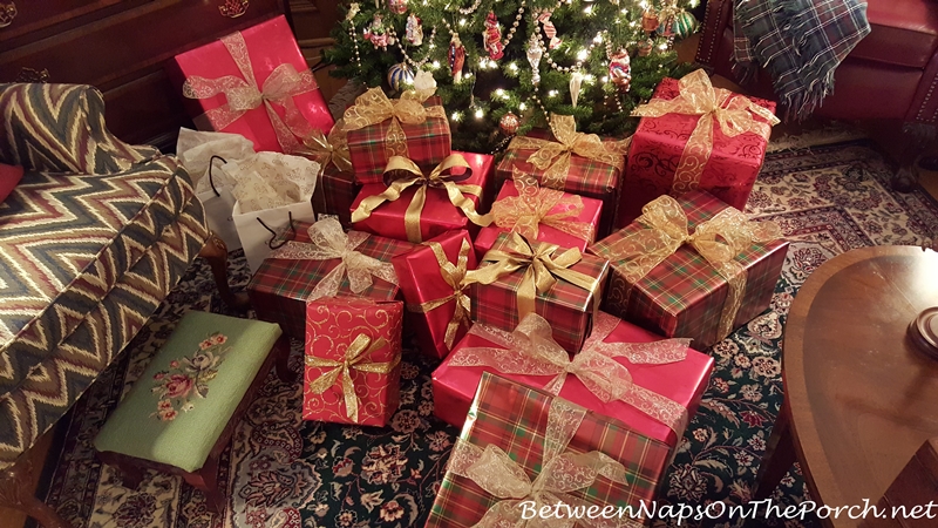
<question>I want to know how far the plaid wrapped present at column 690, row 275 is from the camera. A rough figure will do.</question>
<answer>That's 1.5 metres.</answer>
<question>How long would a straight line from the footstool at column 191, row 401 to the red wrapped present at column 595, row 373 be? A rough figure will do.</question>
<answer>They're about 0.7 metres apart.</answer>
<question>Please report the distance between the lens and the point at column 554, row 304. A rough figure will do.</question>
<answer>It's roughly 1.4 metres from the lens.</answer>
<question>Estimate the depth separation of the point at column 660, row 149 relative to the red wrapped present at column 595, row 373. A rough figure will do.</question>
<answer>Just about 0.3 metres.</answer>
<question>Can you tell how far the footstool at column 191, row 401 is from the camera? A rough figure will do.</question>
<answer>1.4 metres or so.</answer>
